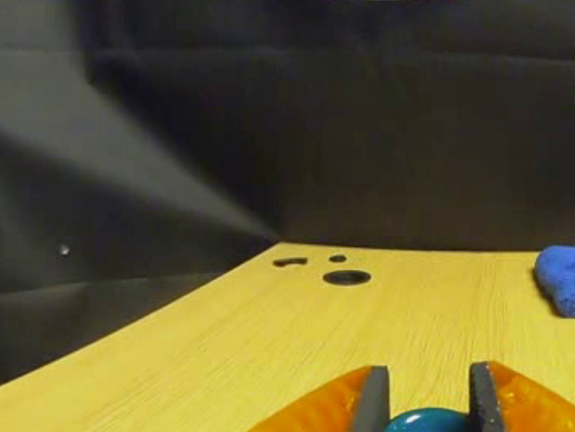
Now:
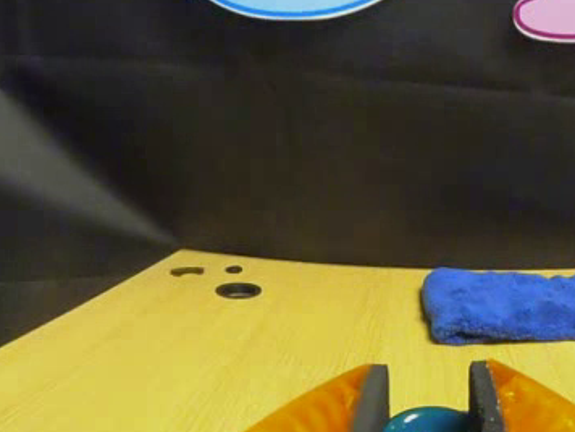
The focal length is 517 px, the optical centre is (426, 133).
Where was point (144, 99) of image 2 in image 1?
[246, 86]
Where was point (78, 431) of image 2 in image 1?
[193, 418]
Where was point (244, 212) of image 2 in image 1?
[350, 200]
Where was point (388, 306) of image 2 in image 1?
[503, 285]
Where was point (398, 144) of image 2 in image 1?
[510, 122]
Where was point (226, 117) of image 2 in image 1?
[333, 100]
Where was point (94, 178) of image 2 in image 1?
[192, 169]
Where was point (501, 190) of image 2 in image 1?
out of view
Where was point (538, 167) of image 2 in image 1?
out of view
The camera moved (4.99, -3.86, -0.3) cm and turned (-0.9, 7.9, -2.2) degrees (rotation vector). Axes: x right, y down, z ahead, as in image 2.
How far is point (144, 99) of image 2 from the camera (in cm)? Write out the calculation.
Match in image 1: (246, 86)
Lens distortion: too large to triangulate
Estimated depth: about 58.7 cm
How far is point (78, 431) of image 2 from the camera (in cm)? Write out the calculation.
Match in image 1: (193, 418)
Lens distortion: too large to triangulate
Estimated depth: about 22.9 cm
